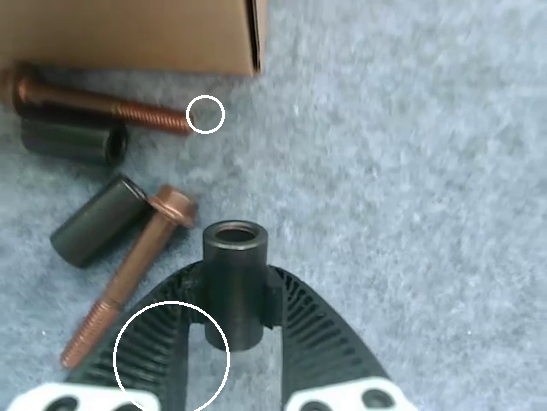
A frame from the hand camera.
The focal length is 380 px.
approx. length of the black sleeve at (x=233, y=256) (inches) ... 1.5
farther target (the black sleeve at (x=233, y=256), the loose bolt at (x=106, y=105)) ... loose bolt
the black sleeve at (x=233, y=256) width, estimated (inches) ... 0.7
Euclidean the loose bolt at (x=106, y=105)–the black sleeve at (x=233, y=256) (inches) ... 3.5
